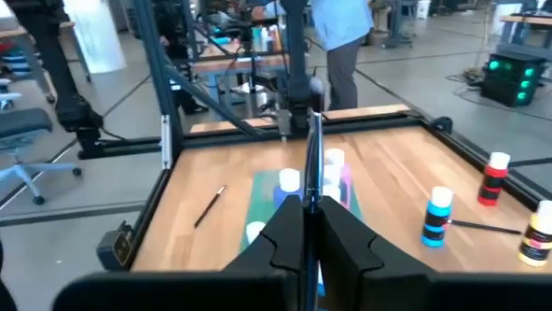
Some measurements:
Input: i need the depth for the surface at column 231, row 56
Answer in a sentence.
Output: The surface at column 231, row 56 appears at a camera distance of 207 centimetres.
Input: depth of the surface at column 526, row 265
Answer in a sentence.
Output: From where the picture was taken, the surface at column 526, row 265 is about 44 centimetres away.
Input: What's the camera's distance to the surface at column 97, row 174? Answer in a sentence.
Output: The depth of the surface at column 97, row 174 is 252 centimetres.
